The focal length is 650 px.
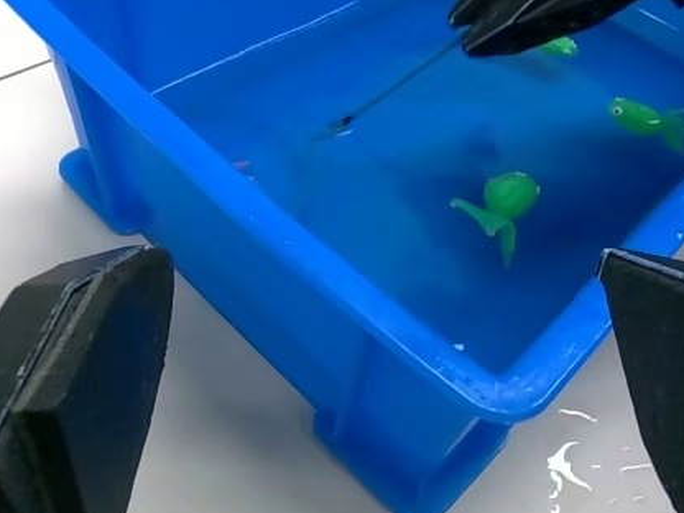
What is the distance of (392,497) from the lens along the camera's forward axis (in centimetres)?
18.8

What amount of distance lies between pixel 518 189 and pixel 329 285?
0.401ft

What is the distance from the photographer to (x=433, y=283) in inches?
8.98

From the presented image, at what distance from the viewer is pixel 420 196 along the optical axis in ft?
0.820

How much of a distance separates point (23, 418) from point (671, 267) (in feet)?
0.258

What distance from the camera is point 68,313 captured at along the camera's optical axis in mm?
67

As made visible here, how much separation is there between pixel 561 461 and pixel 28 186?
0.226 meters

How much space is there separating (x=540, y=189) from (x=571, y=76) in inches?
3.09

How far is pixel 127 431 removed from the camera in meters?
0.074

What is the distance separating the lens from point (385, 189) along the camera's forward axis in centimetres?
25.0

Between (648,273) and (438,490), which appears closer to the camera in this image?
(648,273)

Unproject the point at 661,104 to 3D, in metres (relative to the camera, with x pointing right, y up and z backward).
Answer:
(0.146, 0.070, -0.299)

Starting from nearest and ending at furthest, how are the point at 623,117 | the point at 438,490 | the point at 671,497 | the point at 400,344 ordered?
the point at 671,497 < the point at 400,344 < the point at 438,490 < the point at 623,117

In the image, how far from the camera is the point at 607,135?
28.2cm

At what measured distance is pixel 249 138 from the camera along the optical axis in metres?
0.257

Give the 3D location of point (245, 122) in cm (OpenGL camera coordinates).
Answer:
(-3.9, 5.3, -26.1)

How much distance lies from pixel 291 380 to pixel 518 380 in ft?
0.299

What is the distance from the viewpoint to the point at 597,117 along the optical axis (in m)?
0.288

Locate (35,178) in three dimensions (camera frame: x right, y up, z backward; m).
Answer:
(-0.125, 0.032, -0.262)

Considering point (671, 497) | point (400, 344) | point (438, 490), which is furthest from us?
point (438, 490)

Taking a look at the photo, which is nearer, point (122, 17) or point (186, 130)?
point (186, 130)

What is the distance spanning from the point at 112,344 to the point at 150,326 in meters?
0.016
